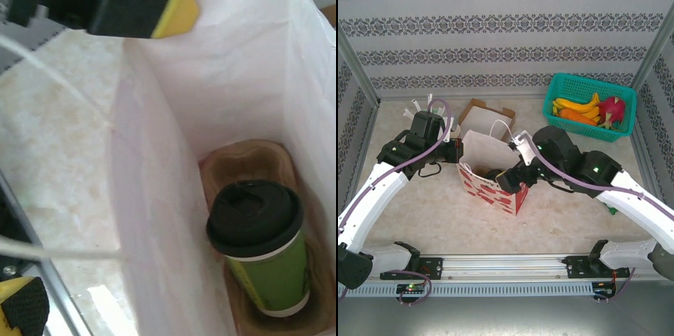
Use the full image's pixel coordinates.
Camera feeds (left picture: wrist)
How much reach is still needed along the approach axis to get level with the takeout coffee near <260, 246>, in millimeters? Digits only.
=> 137
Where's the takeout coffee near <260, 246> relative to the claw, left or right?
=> right
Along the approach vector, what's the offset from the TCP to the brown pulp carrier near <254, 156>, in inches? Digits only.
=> 11.3
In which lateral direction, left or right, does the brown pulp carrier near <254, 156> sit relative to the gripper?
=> right
